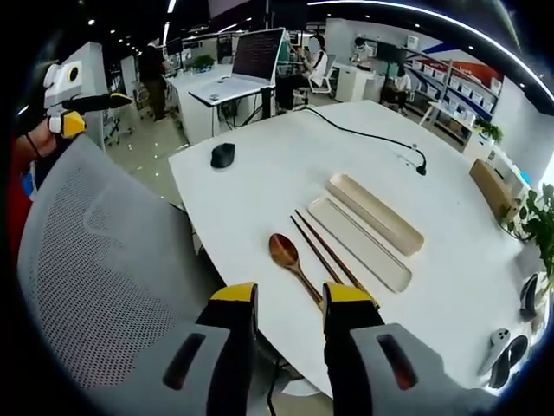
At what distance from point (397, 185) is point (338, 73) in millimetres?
3903

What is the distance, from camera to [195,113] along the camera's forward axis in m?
1.833

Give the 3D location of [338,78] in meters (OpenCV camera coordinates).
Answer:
(1.108, -2.685, 3.189)

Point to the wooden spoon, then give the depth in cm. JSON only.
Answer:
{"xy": [290, 260], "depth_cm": 27.4}

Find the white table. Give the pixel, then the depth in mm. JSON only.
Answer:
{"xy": [259, 173], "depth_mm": 432}

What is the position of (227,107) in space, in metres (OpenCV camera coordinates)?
(-0.880, -1.414, 2.348)

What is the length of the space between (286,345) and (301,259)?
141mm

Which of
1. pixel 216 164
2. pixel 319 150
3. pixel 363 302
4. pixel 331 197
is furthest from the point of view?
pixel 319 150

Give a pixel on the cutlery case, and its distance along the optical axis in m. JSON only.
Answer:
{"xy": [363, 245], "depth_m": 0.307}

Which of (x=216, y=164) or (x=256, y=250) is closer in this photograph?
(x=256, y=250)

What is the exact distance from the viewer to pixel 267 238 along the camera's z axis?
315mm

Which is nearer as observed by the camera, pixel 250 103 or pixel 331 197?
pixel 331 197

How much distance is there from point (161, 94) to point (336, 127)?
4009 millimetres

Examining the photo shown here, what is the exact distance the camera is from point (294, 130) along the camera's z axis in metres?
0.596

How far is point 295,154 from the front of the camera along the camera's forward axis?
1.612ft

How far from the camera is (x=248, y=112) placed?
86.85 inches

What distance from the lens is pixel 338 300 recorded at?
8.4 cm

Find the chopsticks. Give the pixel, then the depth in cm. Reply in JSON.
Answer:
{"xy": [325, 246], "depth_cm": 30.5}

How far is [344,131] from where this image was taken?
24.39 inches

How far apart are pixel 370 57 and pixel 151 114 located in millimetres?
5727

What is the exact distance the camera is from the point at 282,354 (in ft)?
0.605
